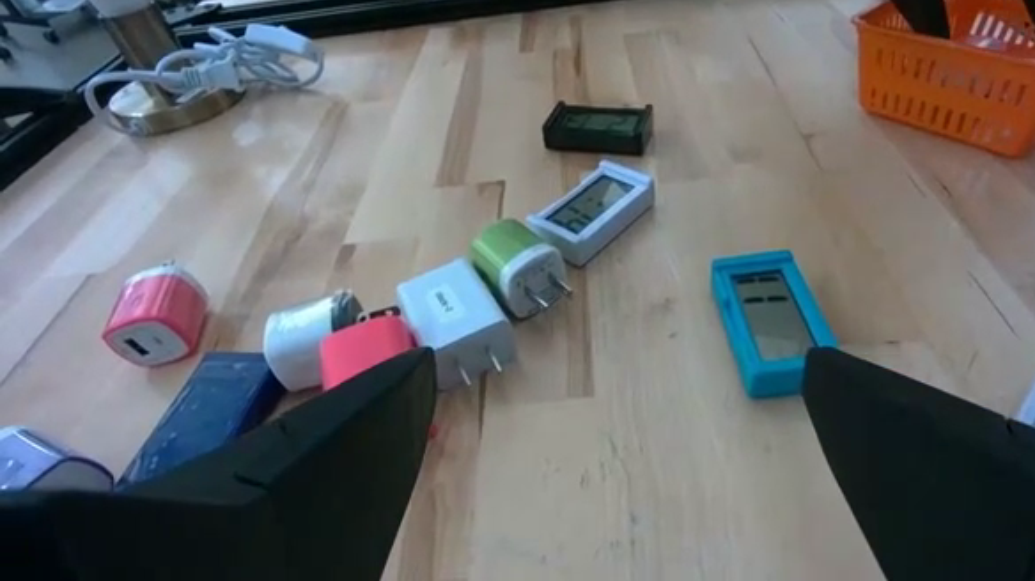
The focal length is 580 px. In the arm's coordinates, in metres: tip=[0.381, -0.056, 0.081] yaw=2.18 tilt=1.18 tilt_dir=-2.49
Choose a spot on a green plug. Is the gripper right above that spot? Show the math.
Green plug: pixel (514, 270)
Spot straight below the gripper: (637, 561)
Gap right in the picture: about -0.041 m
Gap up in the picture: about 0.107 m
Picture right, in the arm's axes = (cos(yaw), sin(yaw)) = (cos(2.18), sin(2.18)) = (-0.572, 0.820)
Picture up, in the arm's axes = (-sin(yaw), cos(yaw)) = (-0.820, -0.572)
Move = gap right * picture right + gap up * picture up = -0.041 * (-0.572, 0.820) + 0.107 * (-0.820, -0.572) = (-0.064, -0.095) m
Goal = tip + move = (0.381, -0.056) + (-0.064, -0.095) = (0.317, -0.151) m
Distance to move = sqrt((-0.064)^2 + (-0.095)^2) = 0.115 m
Lined up (within 0.02 m)? 0.115 >= 0.02, so no
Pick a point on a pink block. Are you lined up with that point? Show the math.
Pink block: pixel (144, 312)
Spot straight below the gripper: (637, 561)
Gap right in the picture: about -0.200 m
Gap up in the picture: about 0.097 m
Picture right, in the arm's axes = (cos(yaw), sin(yaw)) = (cos(2.18), sin(2.18)) = (-0.572, 0.820)
Picture up, in the arm's axes = (-sin(yaw), cos(yaw)) = (-0.820, -0.572)
Move = gap right * picture right + gap up * picture up = -0.200 * (-0.572, 0.820) + 0.097 * (-0.820, -0.572) = (0.035, -0.219) m
Goal = tip + move = (0.381, -0.056) + (0.035, -0.219) = (0.416, -0.275) m
Distance to move = sqrt(0.035^2 + (-0.219)^2) = 0.222 m
Lined up (within 0.02 m)? 0.222 >= 0.02, so no
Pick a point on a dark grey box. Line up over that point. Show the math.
Dark grey box: pixel (599, 124)
Spot straight below the gripper: (637, 561)
Gap right in the picture: about -0.002 m
Gap up in the picture: about 0.243 m
Picture right, in the arm's axes = (cos(yaw), sin(yaw)) = (cos(2.18), sin(2.18)) = (-0.572, 0.820)
Picture up, in the arm's axes = (-sin(yaw), cos(yaw)) = (-0.820, -0.572)
Move = gap right * picture right + gap up * picture up = -0.002 * (-0.572, 0.820) + 0.243 * (-0.820, -0.572) = (-0.198, -0.141) m
Goal = tip + move = (0.381, -0.056) + (-0.198, -0.141) = (0.183, -0.197) m
Distance to move = sqrt((-0.198)^2 + (-0.141)^2) = 0.243 m
Lined up before moving (within 0.02 m)? 0.243 >= 0.02, so no
